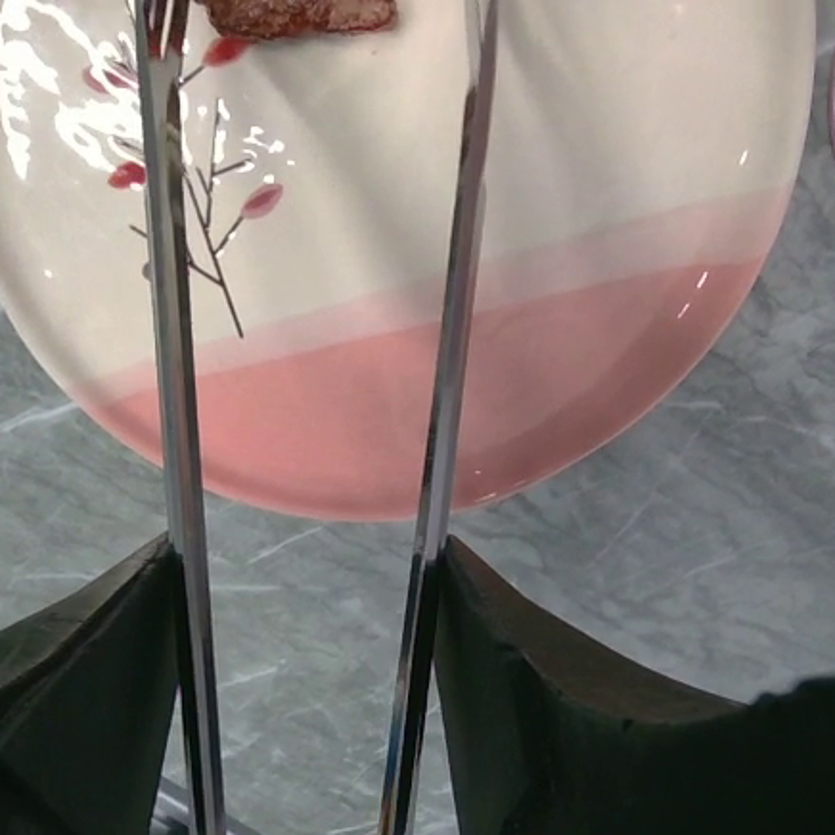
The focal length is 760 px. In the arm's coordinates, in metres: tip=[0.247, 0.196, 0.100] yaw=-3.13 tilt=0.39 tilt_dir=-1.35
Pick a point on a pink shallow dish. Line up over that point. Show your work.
Pink shallow dish: pixel (650, 115)
Where the gripper would land: (342, 386)
Offset right in the image ≈ 0.074 m
Offset up in the image ≈ 0.073 m
Image right, in the arm's axes = (cos(yaw), sin(yaw)) = (cos(-3.13), sin(-3.13)) = (-1.000, -0.012)
Image up, in the arm's axes = (-sin(yaw), cos(yaw)) = (0.012, -1.000)
Move = offset right × image right + offset up × image up = 0.074 × (-1.000, -0.012) + 0.073 × (0.012, -1.000) = (-0.073, -0.074) m
Goal = tip + move = (0.247, 0.196) + (-0.073, -0.074) = (0.174, 0.122) m
Distance to move = √((-0.073)² + (-0.074)²) = 0.104 m
Lined up before the move (within 0.02 m)? 0.104 ≥ 0.02, so no
